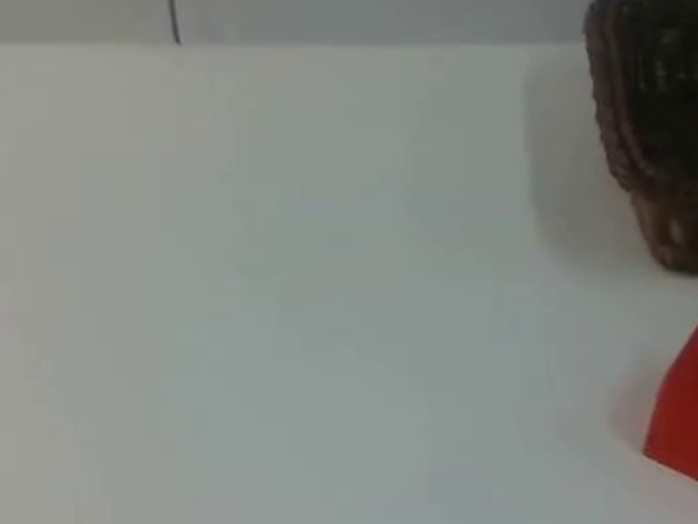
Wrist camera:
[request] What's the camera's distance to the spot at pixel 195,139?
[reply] That's 70.6cm.
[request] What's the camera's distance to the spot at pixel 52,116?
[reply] That's 72.2cm.
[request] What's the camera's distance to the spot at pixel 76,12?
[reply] That's 76.1cm.
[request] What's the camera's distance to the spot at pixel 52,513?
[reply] That's 51.2cm.
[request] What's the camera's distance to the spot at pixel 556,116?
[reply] That's 72.3cm.
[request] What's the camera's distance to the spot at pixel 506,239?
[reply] That's 64.2cm.
